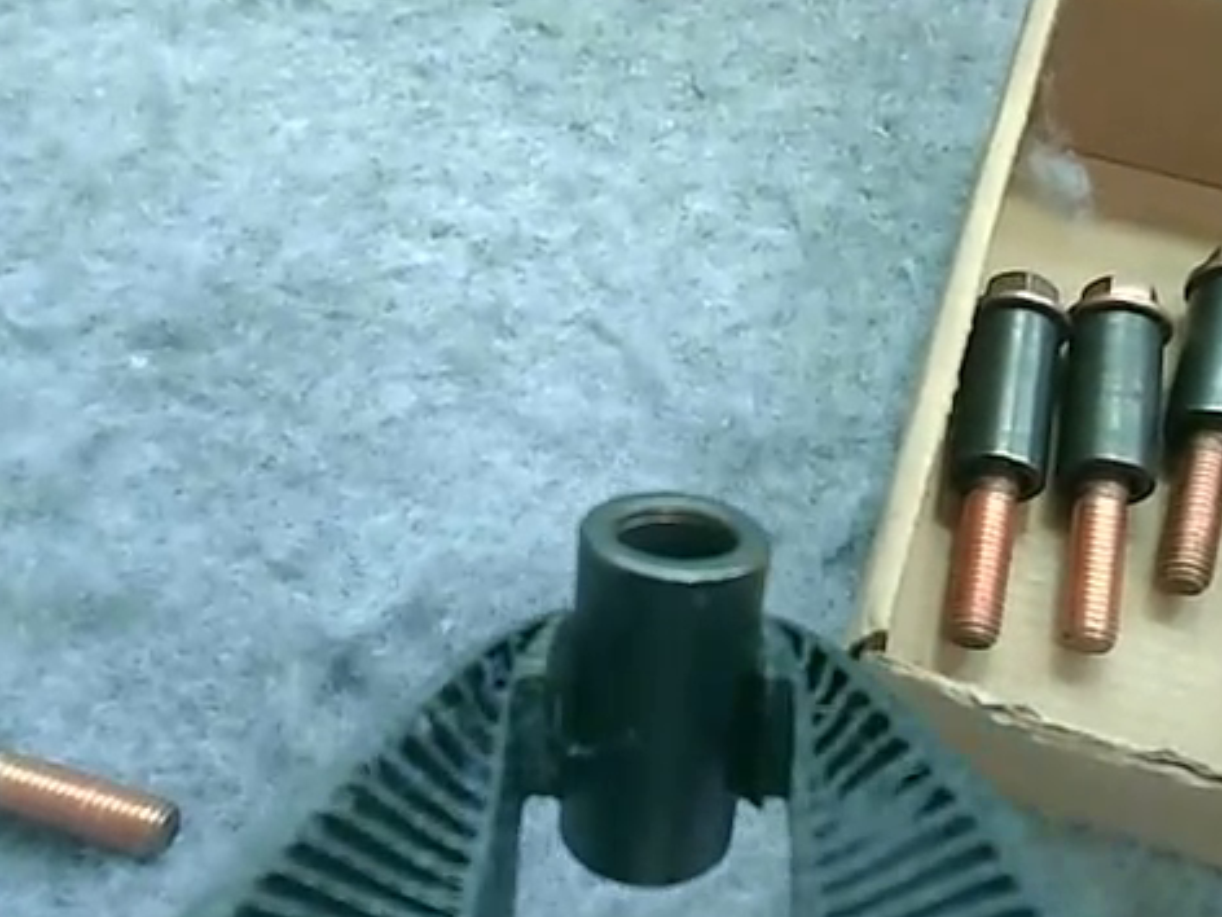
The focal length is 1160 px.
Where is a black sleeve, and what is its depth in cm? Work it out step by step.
Location: (661, 695)
Endpoints: (650, 887), (663, 493)
Size in the image = sqrt((663 - 650)^2 + (887 - 493)^2) = 394 px
True size: about 4.1 cm
Depth = focal length * true size / size in the image = 1160 * 4.1 / 394 = 12.1 cm
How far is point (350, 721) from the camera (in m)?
0.196
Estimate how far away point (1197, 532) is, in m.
0.208
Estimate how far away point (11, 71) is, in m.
0.270
